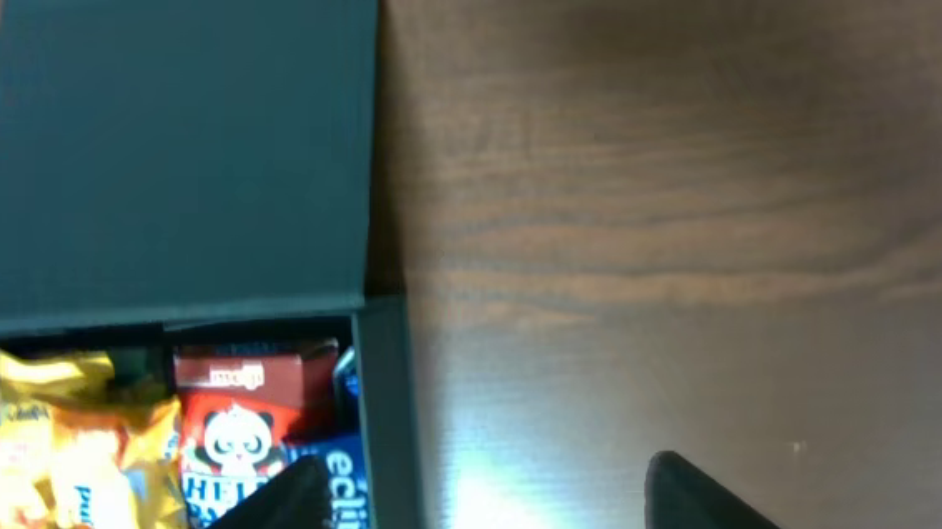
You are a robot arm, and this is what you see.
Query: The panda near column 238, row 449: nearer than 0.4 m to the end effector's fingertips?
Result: Yes
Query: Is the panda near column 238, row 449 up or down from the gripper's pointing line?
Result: Down
